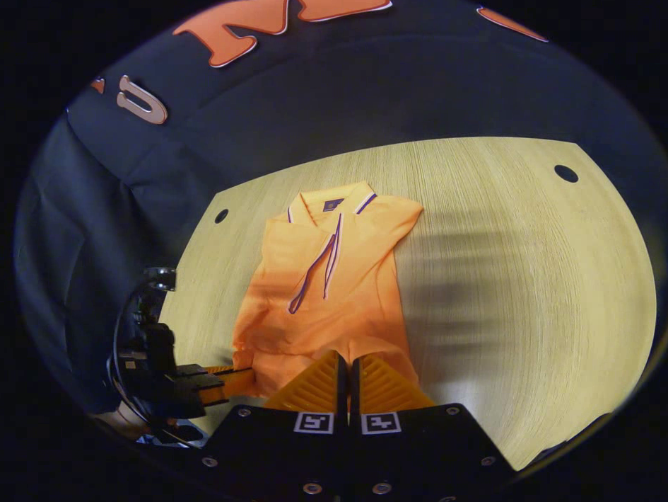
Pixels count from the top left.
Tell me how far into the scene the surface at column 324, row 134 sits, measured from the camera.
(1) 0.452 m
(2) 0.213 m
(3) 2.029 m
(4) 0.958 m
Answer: 1
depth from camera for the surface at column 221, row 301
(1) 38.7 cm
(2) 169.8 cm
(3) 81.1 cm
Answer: 1
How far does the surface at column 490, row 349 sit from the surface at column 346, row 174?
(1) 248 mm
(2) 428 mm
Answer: 2
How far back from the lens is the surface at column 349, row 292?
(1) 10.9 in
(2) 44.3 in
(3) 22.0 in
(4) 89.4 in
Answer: 1
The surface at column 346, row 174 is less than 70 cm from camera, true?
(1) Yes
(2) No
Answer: 1
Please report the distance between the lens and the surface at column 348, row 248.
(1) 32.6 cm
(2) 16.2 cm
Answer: 1
